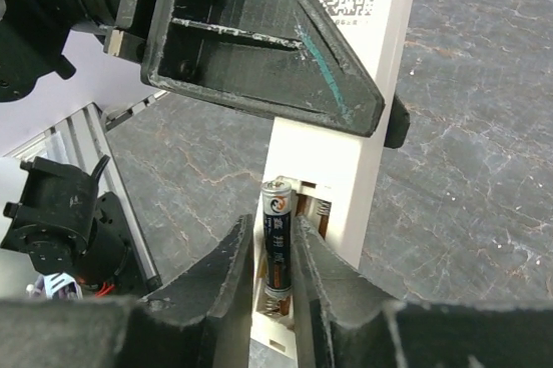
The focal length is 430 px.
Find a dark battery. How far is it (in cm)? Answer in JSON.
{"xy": [278, 197], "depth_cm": 14.3}
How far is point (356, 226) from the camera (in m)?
0.142
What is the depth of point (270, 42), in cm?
14.2
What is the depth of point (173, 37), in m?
0.152
